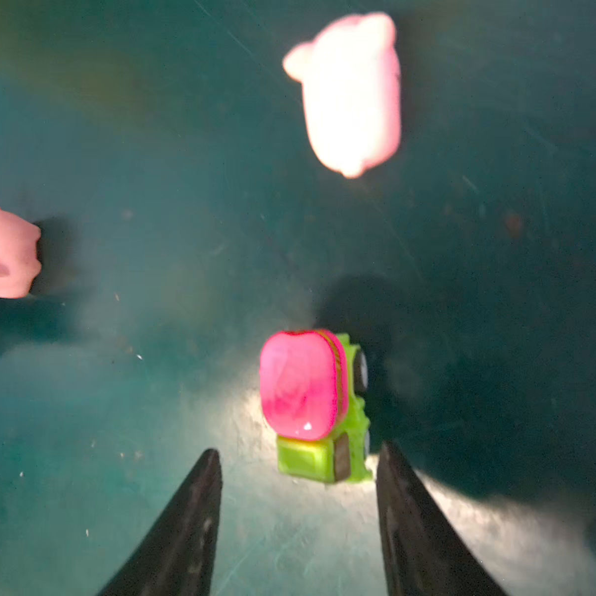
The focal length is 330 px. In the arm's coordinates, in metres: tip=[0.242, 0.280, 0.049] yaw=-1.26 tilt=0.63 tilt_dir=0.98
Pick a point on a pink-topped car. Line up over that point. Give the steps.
Pink-topped car: pixel (312, 402)
Going straight down, the gripper lands at: (288, 462)
Error right in the picture ≈ 0.008 m
Error up in the picture ≈ 0.017 m
Picture right, in the arm's axes = (cos(yaw), sin(yaw)) = (cos(-1.26), sin(-1.26)) = (0.306, -0.952)
Picture up, in the arm's axes = (-sin(yaw), cos(yaw)) = (0.952, 0.306)
Move = error right × picture right + error up × picture up = 0.008 × (0.306, -0.952) + 0.017 × (0.952, 0.306) = (0.019, -0.002) m
Target = tip + move = (0.242, 0.280) + (0.019, -0.002) = (0.261, 0.278) m
Distance to move = √(0.019² + (-0.002)²) = 0.019 m
Lined up before moving (within 0.02 m)? 0.019 < 0.02, so yes
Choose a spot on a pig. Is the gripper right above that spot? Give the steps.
Pig: pixel (347, 93)
Going straight down, the gripper lands at: (288, 462)
Error right in the picture ≈ 0.015 m
Error up in the picture ≈ 0.100 m
Picture right, in the arm's axes = (cos(yaw), sin(yaw)) = (cos(-1.26), sin(-1.26)) = (0.306, -0.952)
Picture up, in the arm's axes = (-sin(yaw), cos(yaw)) = (0.952, 0.306)
Move = error right × picture right + error up × picture up = 0.015 × (0.306, -0.952) + 0.100 × (0.952, 0.306) = (0.100, 0.016) m
Target = tip + move = (0.242, 0.280) + (0.100, 0.016) = (0.342, 0.296) m
Distance to move = √(0.100² + 0.016²) = 0.101 m
Lined up (within 0.02 m)? 0.101 ≥ 0.02, so no
